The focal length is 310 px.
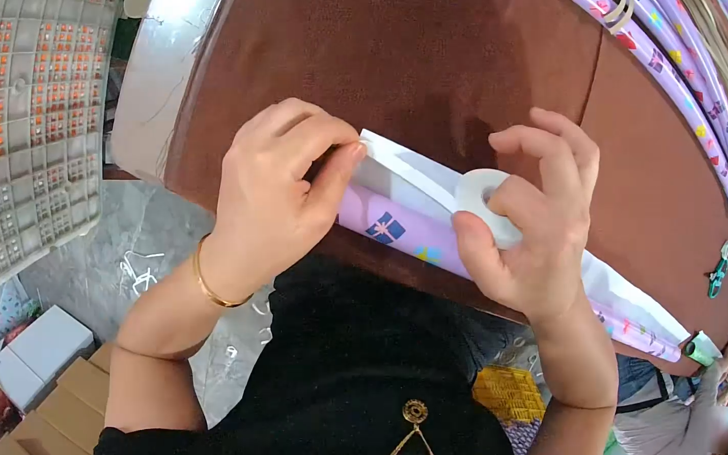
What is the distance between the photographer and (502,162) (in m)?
0.221

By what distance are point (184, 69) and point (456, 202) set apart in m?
0.225

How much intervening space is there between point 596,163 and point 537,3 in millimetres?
149

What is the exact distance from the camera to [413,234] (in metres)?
0.216

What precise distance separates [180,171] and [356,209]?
150 millimetres

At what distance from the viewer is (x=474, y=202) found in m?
0.191

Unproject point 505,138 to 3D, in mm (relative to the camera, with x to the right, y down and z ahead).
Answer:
(89, -53, 173)

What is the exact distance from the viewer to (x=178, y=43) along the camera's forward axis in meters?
0.184

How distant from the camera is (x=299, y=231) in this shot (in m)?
0.170

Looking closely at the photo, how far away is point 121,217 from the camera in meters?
1.044

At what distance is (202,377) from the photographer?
4.158ft

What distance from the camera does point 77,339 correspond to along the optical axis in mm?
1208

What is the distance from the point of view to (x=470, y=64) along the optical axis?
0.199 m

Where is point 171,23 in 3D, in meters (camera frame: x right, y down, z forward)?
(-0.151, -0.168, 0.177)

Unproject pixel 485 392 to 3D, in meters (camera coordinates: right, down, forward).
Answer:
(0.519, 0.673, 1.090)
